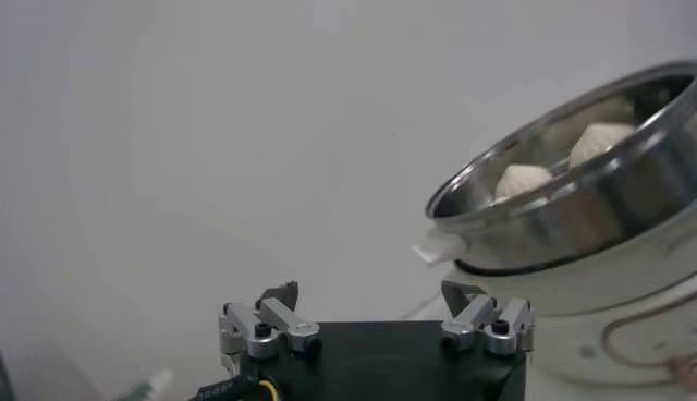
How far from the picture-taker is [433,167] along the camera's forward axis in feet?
2.335

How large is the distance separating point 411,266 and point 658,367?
1.486ft

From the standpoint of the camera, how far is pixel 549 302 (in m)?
0.333

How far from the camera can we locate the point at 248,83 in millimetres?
674

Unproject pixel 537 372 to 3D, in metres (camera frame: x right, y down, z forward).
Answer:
(0.208, 0.188, 0.398)

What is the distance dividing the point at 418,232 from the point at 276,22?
1.599ft

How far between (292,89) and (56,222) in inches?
20.62

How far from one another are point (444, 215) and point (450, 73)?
348 mm

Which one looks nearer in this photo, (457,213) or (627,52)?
(457,213)

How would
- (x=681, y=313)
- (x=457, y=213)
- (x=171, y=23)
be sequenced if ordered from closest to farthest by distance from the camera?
(x=681, y=313), (x=457, y=213), (x=171, y=23)

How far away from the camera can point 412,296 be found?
0.739 m

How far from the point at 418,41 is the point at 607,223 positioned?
1.710 ft

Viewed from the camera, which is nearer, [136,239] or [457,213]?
[457,213]

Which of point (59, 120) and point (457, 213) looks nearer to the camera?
point (457, 213)

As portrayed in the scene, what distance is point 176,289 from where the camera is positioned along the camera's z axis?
0.711m

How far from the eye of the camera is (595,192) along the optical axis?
10.95 inches

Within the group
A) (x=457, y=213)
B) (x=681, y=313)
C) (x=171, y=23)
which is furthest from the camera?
(x=171, y=23)

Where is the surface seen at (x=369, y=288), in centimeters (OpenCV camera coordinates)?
(3.6, 17.2, 73.2)

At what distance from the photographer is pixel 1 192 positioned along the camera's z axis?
67.2 centimetres

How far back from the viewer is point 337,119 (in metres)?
0.691

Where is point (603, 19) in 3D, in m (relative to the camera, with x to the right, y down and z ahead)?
(0.493, -0.361, 0.693)

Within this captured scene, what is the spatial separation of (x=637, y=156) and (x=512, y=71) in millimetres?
493

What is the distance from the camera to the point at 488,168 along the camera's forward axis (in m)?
0.528
